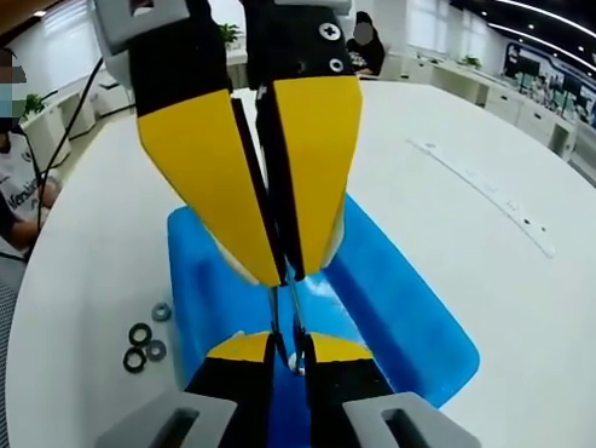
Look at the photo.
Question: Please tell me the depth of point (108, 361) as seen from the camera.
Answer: about 12.1 centimetres

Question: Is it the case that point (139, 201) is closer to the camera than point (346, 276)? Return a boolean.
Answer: false

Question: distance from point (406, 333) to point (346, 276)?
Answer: about 6.2 centimetres

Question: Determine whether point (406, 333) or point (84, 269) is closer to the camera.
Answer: point (406, 333)

